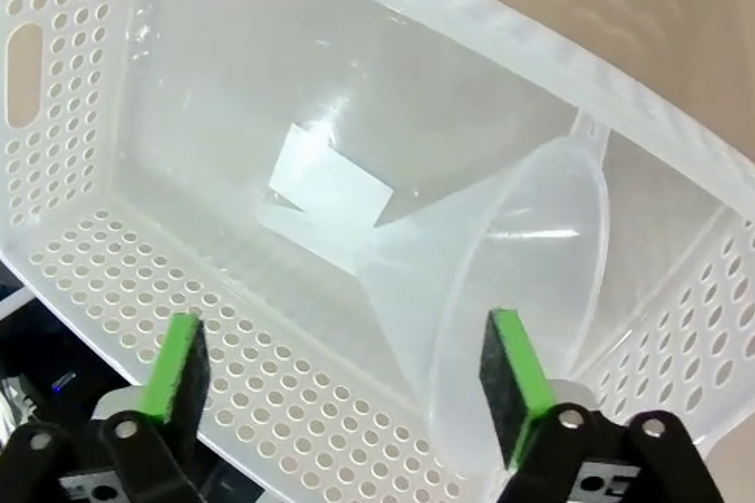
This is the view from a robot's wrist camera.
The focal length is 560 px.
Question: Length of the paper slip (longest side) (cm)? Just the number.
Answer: 5.1

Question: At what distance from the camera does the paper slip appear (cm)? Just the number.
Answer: 23.3

